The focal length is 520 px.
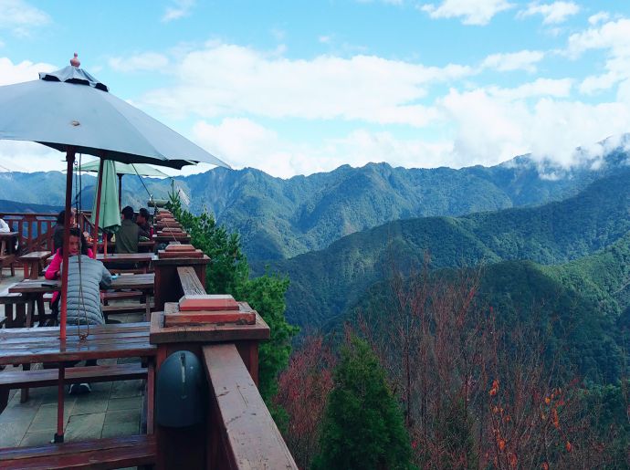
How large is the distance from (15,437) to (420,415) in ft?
47.0

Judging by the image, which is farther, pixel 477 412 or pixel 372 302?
pixel 372 302

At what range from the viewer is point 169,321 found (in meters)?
1.89

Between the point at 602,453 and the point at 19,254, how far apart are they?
17.3 metres

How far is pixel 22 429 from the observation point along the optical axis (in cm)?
319

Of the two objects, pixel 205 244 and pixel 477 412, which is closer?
pixel 205 244

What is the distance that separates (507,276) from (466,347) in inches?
1905

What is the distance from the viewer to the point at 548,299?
54.4 m

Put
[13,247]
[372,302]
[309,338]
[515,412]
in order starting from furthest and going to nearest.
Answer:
[372,302] > [309,338] > [515,412] > [13,247]

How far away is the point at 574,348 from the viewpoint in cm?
4303

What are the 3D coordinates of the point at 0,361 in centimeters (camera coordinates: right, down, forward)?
(-142, 57, 234)

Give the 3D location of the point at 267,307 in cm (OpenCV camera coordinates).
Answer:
(-58, 87, 622)

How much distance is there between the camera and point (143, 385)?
12.8ft

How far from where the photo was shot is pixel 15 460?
2.28 m

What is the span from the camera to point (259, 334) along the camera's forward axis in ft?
6.15

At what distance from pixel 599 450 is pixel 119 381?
16.0m

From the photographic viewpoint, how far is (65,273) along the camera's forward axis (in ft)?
9.45

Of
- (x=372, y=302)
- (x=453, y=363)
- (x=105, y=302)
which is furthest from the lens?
(x=372, y=302)

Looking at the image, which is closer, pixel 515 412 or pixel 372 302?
pixel 515 412

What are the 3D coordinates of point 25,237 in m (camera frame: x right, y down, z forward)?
(-5.98, 0.06, 10.64)

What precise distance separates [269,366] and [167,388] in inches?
169

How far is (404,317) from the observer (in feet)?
60.3

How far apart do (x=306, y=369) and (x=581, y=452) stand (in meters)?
11.1
